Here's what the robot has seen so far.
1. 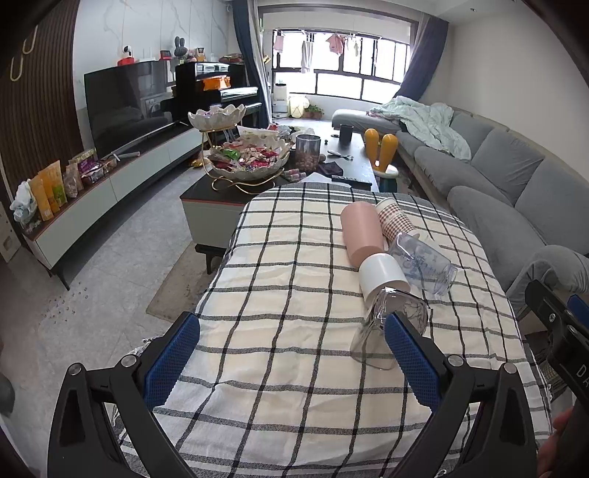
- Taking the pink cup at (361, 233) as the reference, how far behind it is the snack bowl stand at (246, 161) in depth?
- ~35.1cm
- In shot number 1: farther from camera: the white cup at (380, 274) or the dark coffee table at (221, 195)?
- the dark coffee table
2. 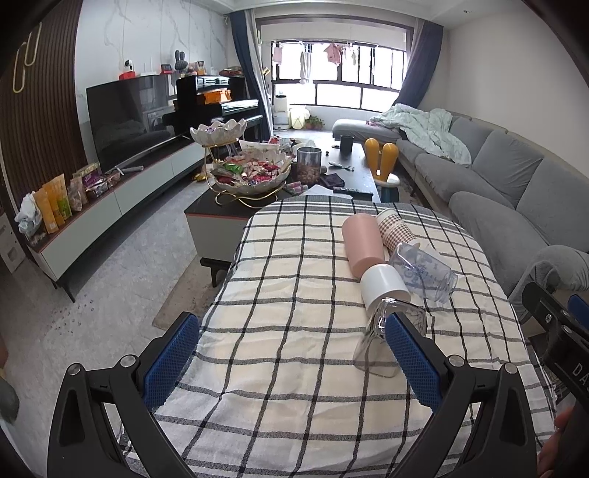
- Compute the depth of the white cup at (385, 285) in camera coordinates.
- ~28.7cm
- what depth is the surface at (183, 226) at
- ~141.2cm
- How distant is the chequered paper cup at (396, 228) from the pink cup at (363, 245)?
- ~9.8cm
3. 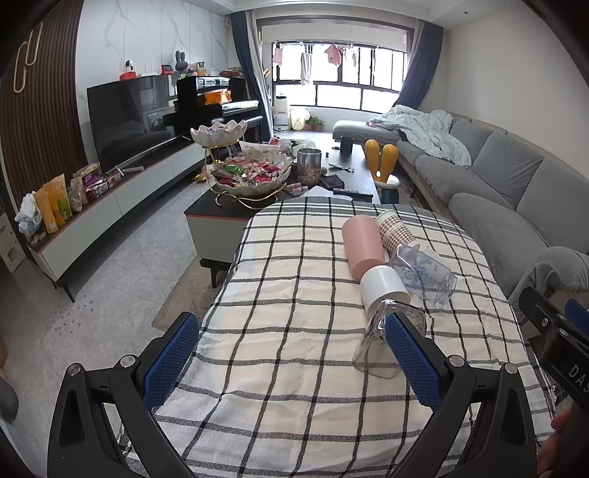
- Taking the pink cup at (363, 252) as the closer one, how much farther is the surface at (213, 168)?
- ~40.0cm
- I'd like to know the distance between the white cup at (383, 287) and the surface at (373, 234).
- ~12.2cm
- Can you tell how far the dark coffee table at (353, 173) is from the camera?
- ~105.3cm
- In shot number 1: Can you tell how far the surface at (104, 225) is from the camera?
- ~113.4cm
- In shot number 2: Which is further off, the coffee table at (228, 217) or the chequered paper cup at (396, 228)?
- the coffee table
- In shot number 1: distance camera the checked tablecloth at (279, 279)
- ~34.8cm
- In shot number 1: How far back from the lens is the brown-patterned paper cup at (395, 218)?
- ~39.5cm
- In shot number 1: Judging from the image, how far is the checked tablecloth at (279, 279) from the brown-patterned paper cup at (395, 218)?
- ~24.4cm
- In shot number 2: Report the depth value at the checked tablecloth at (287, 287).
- ~36.4cm
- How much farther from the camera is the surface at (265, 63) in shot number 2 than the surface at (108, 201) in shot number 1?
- 209.3cm
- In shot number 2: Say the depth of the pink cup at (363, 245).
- ~36.2cm
